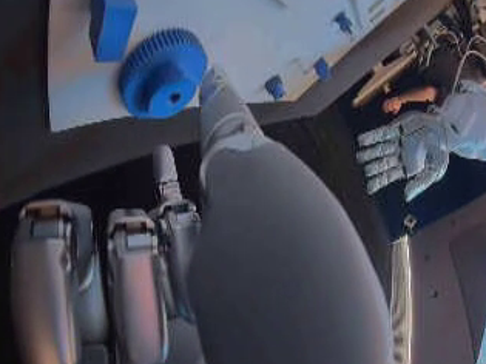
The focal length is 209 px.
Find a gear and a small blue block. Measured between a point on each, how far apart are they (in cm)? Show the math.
Gear: at (164, 71), depth ≈ 11.2 cm
Small blue block: at (111, 14), depth ≈ 5.4 cm
Offset across the image ≈ 1.0 cm
Depth offset = 11.2 - 5.4 = 5.8 cm
Straight-line distance = √(offset across the image² + depth offset²) = √(1.0² + 5.8²) = 5.9 cm
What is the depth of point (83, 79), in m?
0.10
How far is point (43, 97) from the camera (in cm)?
9.6
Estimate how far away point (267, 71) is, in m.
0.22
